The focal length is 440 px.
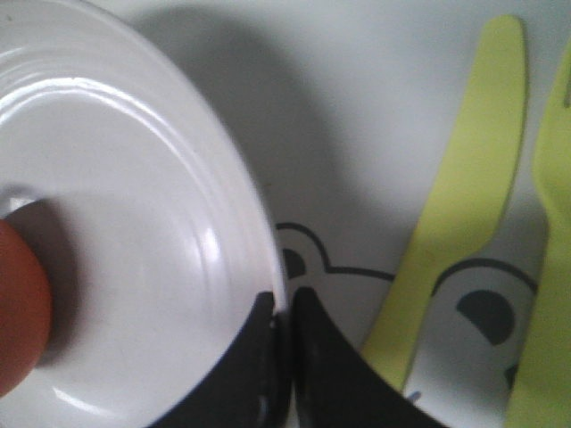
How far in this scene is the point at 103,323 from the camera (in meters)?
0.167

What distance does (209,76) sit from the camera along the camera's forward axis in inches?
7.16

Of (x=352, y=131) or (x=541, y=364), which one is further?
(x=352, y=131)

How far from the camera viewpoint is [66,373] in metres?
0.174

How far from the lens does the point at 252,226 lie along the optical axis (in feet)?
0.431

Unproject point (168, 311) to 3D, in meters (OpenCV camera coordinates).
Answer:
(-0.041, 0.039, 0.158)

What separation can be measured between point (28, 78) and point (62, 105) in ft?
0.055

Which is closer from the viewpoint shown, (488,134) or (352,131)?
(488,134)

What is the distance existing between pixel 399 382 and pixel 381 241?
46 mm

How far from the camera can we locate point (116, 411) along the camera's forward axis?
0.165m

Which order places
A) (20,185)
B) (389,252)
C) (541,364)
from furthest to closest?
1. (20,185)
2. (389,252)
3. (541,364)

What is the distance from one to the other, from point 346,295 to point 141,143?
0.089 m

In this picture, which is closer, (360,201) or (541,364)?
(541,364)

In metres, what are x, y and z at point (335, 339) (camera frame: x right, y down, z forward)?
(0.010, 0.027, 0.087)

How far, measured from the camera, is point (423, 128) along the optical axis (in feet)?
0.482

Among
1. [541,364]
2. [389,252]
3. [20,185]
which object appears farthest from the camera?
[20,185]

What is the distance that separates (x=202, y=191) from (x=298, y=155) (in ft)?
0.133

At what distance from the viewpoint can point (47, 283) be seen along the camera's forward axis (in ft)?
0.570

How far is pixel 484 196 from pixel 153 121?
0.108 meters

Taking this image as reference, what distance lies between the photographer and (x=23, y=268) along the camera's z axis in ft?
0.541

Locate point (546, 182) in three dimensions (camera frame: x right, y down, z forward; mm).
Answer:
(76, -6, 128)

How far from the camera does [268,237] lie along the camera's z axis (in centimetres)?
11.8

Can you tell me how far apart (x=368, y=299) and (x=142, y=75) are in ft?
0.342
